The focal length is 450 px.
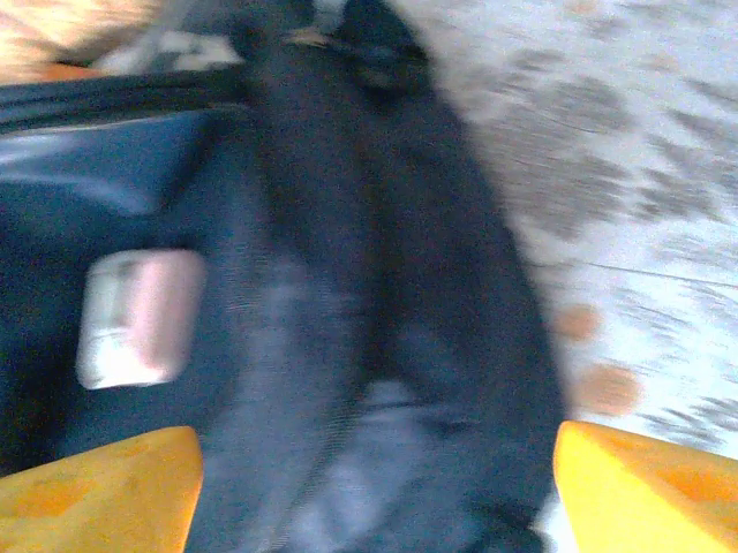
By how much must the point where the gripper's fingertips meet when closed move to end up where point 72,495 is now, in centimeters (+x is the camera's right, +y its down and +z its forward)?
(-4.9, 0.0, -2.2)

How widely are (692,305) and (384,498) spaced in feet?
0.617

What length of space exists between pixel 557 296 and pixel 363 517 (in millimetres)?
165

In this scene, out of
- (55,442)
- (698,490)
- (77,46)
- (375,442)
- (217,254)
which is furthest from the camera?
(77,46)

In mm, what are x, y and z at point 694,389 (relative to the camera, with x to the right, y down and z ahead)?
(162, 57, 224)

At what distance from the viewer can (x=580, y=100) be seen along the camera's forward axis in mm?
278

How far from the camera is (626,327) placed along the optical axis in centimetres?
24.2

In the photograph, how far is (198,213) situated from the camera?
8.42 inches

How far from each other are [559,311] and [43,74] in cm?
63.7

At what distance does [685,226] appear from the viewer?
0.240 metres

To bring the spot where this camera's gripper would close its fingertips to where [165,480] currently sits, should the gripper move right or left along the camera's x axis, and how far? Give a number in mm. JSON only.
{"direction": "left", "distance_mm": 38}

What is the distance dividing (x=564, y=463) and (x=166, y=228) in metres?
0.198

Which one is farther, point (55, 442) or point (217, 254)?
point (55, 442)

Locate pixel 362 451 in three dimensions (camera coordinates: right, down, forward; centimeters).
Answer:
(-0.3, 6.0, 15.5)

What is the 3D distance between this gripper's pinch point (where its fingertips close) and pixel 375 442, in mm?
65

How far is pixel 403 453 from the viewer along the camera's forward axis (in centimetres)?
15.7

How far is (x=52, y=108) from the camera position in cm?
16.0

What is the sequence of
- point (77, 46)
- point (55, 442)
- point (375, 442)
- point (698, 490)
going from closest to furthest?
point (698, 490) < point (375, 442) < point (55, 442) < point (77, 46)

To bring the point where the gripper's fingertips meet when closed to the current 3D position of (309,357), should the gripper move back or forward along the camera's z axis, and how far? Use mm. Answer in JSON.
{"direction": "forward", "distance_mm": 62}

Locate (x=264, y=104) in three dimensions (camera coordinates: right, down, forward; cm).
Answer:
(-4.9, -7.7, 20.2)

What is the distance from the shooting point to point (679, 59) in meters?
0.259

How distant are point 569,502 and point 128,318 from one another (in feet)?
0.646

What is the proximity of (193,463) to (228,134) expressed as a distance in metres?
0.151

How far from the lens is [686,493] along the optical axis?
0.236 ft

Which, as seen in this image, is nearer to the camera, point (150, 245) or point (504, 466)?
point (504, 466)

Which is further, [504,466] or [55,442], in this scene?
[55,442]

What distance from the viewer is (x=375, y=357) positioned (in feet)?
0.498
